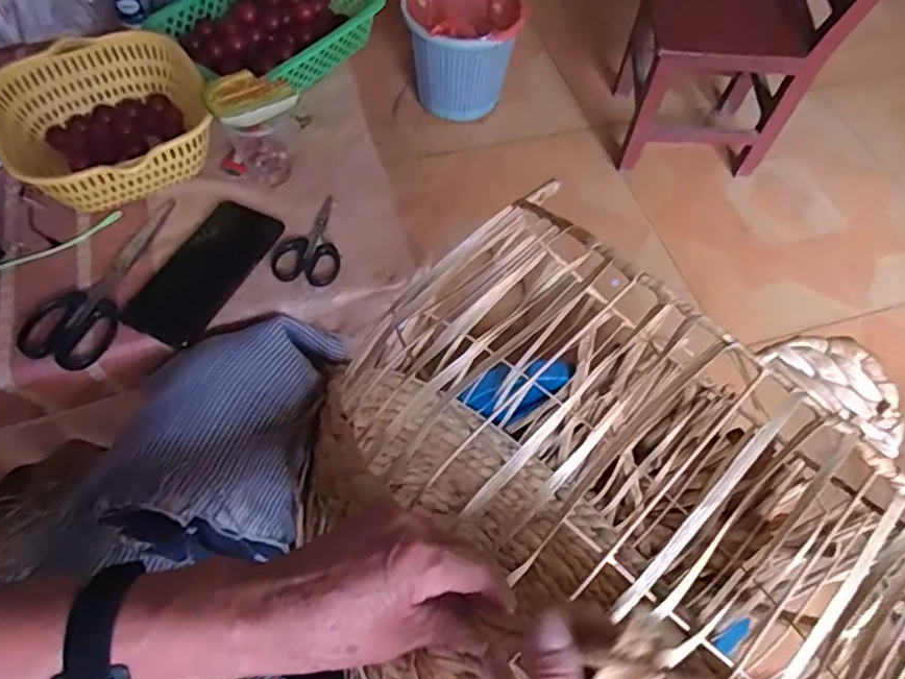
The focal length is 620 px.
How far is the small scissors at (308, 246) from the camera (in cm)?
63.8
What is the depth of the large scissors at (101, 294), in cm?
59.3
